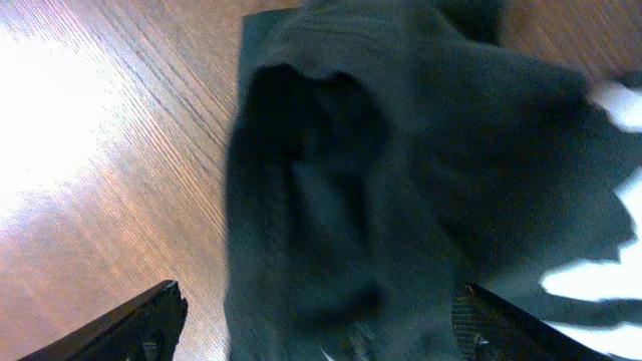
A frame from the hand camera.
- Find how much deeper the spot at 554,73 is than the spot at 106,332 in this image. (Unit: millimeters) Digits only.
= 107
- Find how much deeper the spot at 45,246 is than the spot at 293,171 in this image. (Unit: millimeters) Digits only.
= 35
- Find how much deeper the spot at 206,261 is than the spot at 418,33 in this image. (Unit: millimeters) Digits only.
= 42
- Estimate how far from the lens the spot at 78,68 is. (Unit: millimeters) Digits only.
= 209
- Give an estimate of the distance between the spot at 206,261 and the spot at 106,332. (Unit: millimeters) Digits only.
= 160
